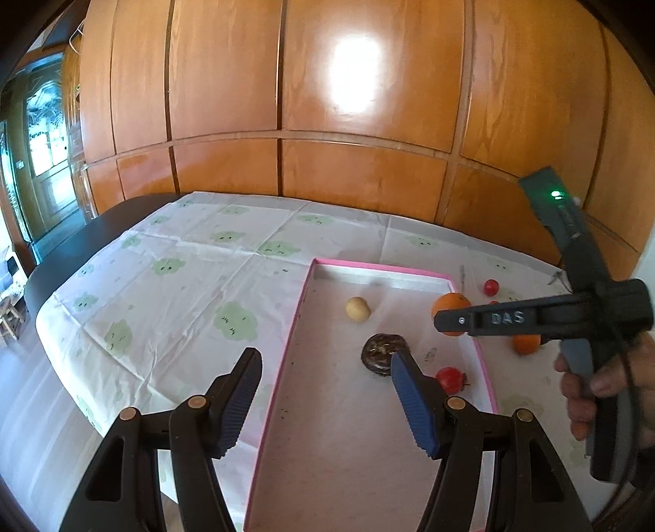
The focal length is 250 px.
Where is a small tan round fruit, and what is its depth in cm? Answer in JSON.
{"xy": [358, 311], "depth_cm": 26.0}
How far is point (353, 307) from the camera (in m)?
0.261
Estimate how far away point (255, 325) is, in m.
0.267
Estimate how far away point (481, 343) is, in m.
0.260
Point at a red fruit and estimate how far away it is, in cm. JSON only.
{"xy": [451, 379], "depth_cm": 19.4}
